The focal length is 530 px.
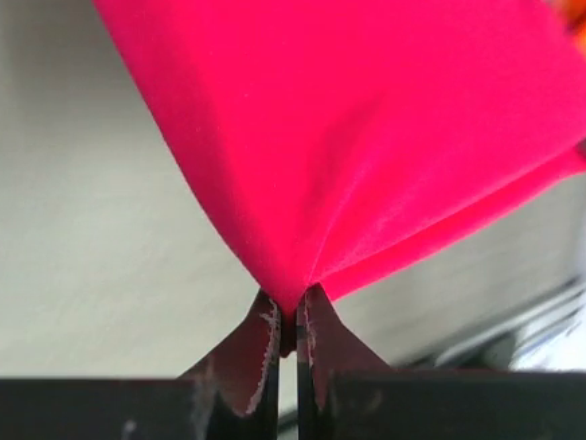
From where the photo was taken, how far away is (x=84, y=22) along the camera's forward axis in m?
0.217

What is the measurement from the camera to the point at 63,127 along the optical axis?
22.5 cm

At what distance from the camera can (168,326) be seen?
291 mm

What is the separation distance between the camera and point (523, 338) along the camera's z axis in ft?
2.100

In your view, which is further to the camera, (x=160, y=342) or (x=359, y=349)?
(x=160, y=342)

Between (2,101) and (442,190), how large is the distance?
0.174 metres

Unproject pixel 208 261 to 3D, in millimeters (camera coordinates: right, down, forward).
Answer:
(-47, 23, 296)

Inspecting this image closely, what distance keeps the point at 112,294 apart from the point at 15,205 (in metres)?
0.065

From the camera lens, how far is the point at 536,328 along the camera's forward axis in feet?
2.176

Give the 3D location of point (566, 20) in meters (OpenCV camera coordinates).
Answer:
(0.247, -0.179, 0.466)

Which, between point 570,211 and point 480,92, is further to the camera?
point 570,211

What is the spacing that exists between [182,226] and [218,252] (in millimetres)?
30

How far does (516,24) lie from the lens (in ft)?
0.802

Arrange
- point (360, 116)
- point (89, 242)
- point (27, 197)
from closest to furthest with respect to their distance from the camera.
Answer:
point (360, 116)
point (27, 197)
point (89, 242)

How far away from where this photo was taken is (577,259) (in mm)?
709

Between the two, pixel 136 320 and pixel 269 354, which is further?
pixel 136 320

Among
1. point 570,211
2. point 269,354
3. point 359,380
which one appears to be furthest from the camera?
point 570,211

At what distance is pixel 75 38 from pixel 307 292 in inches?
6.21

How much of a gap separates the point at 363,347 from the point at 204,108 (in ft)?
0.356

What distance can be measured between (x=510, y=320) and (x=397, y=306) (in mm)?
244

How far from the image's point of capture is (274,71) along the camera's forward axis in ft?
0.638

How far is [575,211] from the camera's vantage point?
656 millimetres

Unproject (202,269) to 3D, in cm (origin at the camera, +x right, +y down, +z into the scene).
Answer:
(-5.0, 2.8, 29.5)
